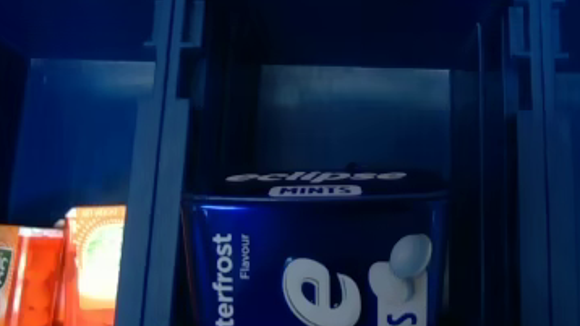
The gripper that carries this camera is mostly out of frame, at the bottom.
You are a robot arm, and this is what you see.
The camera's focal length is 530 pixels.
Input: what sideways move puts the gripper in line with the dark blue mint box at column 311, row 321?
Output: 3 mm to the left
